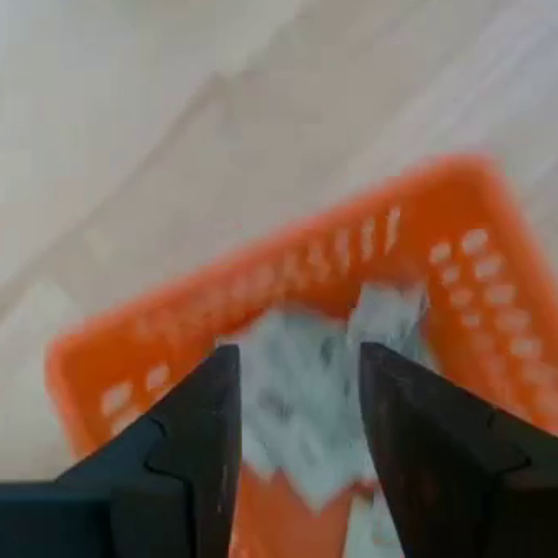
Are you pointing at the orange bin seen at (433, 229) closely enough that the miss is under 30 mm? No
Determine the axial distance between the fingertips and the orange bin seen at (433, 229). Around 4.4 cm
